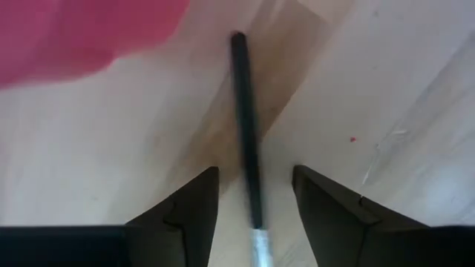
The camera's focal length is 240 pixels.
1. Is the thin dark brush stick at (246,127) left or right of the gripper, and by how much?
Best guess: 0.007 meters to the left.
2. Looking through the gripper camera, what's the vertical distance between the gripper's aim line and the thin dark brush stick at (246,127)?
About 0.027 meters up.
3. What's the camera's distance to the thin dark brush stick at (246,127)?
About 0.093 meters from the camera.
